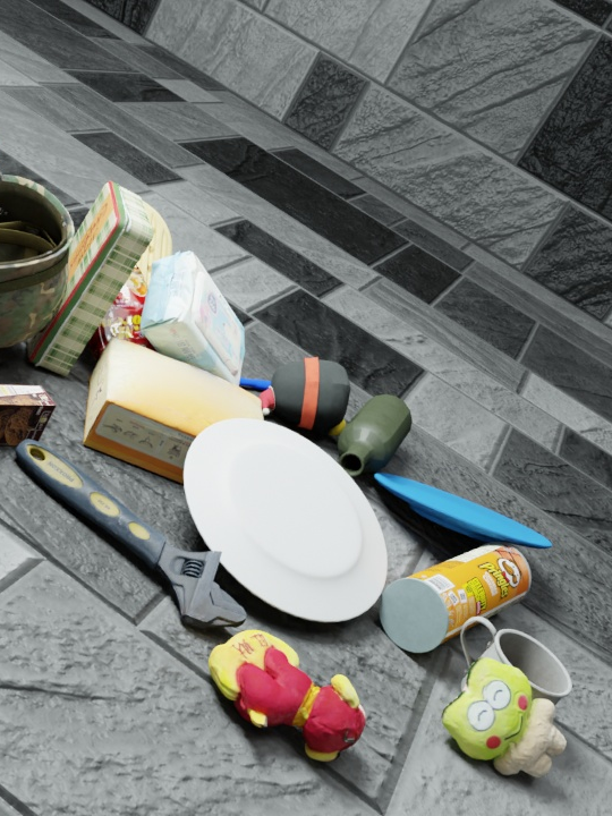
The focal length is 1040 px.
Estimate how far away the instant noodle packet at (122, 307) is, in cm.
125.4
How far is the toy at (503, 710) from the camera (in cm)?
95.1
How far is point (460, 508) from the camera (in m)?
1.267
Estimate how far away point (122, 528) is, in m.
0.947
